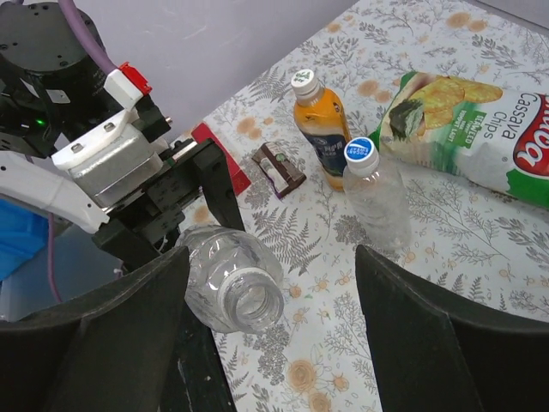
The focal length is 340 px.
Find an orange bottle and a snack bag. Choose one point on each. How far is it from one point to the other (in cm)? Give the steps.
Orange bottle: pixel (319, 113), depth ≈ 40.8 cm
Snack bag: pixel (481, 132), depth ≈ 40.3 cm
Offset in the image plane ≈ 19.7 cm
Depth offset = 40.8 − 40.3 = 0.5 cm
Straight-line distance = √(offset in the image plane² + depth offset²) = √(19.7² + 0.5²) = 19.7 cm
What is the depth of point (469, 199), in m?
0.464
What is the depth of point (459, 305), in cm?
8.3
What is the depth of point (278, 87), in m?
0.749
